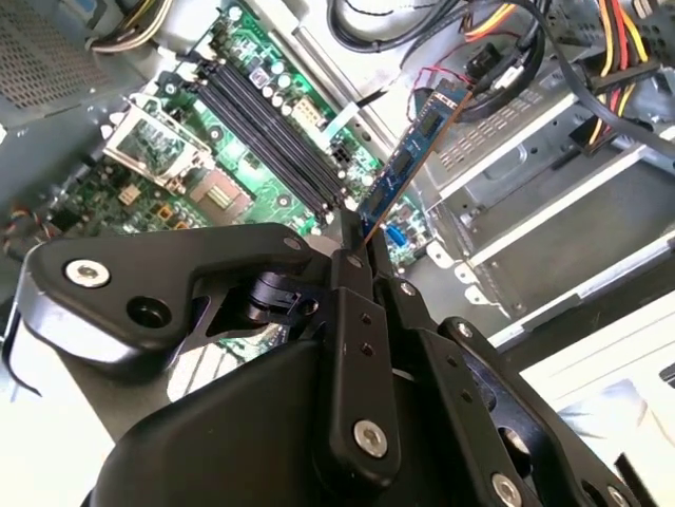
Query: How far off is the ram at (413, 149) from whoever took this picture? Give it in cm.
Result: It's about 14.2 centimeters away.
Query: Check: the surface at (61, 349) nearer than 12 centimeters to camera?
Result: Yes.
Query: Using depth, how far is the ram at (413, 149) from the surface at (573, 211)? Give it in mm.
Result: Roughly 190 millimeters.
